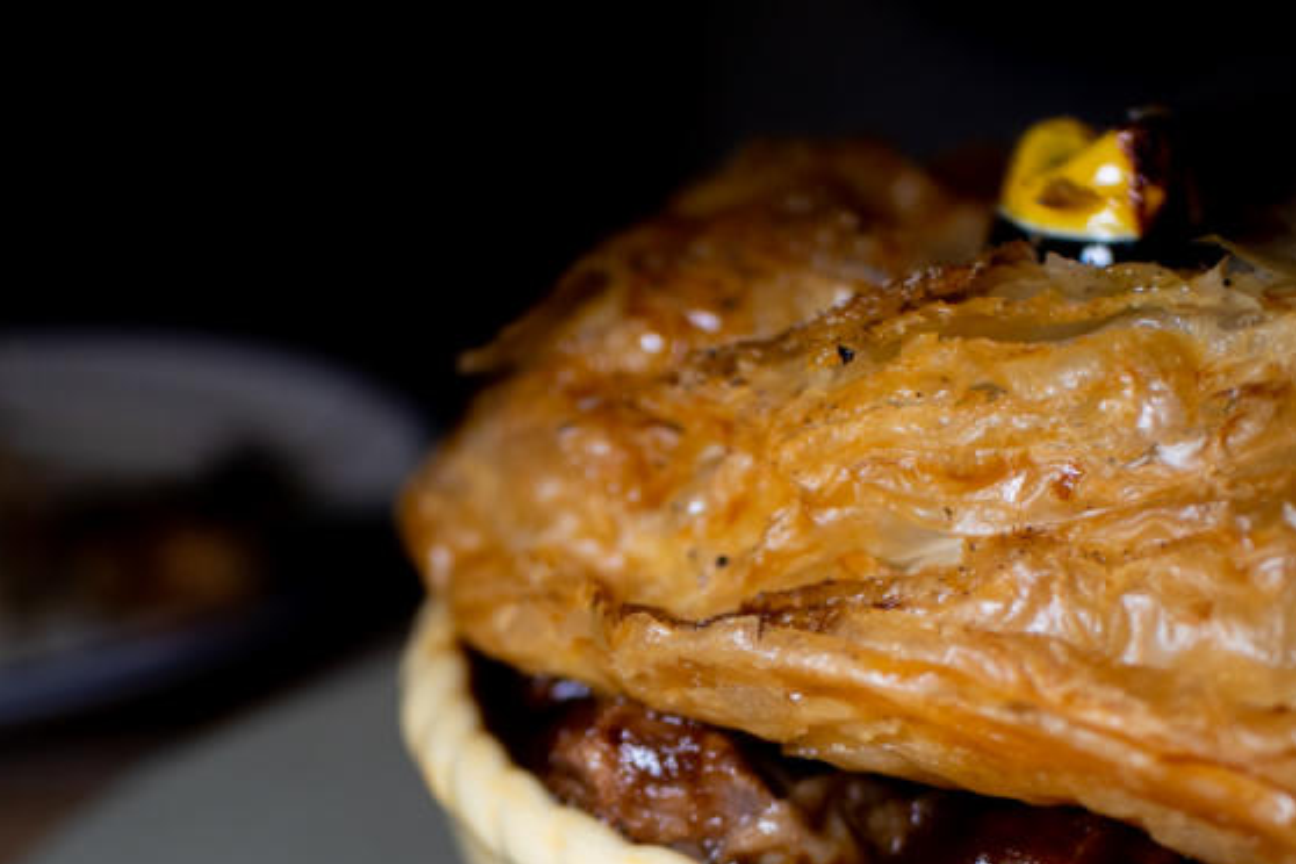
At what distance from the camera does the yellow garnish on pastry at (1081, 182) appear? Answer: about 0.297 meters
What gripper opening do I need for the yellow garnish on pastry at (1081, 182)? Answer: about 0.016 meters
